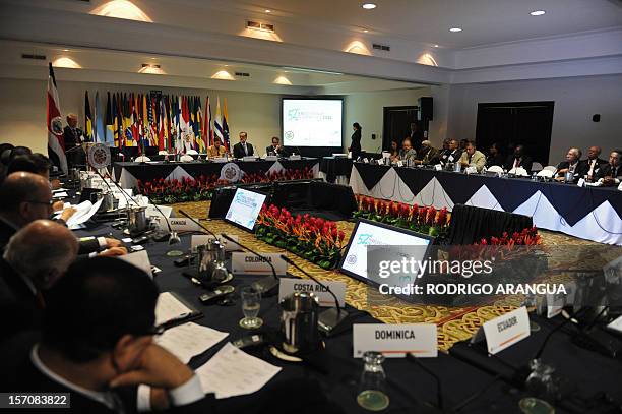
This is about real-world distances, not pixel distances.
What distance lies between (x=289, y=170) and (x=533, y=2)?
4954 millimetres

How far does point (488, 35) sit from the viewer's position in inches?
291

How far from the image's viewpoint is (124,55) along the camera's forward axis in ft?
32.3

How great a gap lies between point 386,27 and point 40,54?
7.51 m

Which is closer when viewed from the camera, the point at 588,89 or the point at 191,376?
the point at 191,376

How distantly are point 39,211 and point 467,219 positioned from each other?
3656mm

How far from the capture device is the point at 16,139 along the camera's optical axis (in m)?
10.3

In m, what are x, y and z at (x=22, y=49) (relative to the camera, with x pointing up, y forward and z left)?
(3.32, 8.82, 6.08)

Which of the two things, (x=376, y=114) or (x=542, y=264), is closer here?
(x=542, y=264)

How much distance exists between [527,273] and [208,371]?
2954 mm

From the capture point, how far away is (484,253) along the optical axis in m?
3.14

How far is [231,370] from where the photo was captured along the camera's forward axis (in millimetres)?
1337

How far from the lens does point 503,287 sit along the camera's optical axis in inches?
134

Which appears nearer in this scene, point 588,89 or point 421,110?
point 588,89

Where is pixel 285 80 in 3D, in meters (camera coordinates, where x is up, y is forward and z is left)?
(3.78, 12.55, 0.78)

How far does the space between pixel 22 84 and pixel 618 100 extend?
12893mm

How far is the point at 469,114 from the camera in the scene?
10164 millimetres

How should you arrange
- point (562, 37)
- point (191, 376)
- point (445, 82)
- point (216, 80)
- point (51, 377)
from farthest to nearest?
point (216, 80) → point (445, 82) → point (562, 37) → point (191, 376) → point (51, 377)

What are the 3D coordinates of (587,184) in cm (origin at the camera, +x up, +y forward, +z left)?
(29, 544, -360)

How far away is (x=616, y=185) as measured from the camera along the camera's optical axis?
533cm

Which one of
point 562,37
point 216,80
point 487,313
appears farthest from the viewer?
point 216,80

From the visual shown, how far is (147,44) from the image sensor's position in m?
5.91

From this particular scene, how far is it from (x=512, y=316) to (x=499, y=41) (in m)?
7.85
